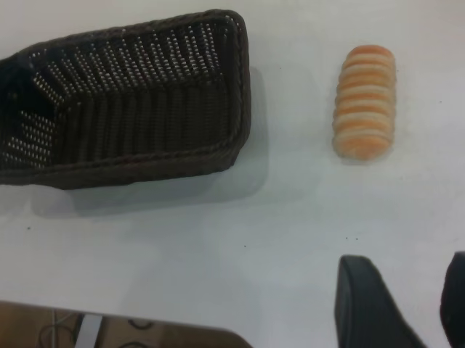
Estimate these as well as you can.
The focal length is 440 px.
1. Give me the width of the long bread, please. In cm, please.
6.3 cm
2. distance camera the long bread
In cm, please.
47.4 cm
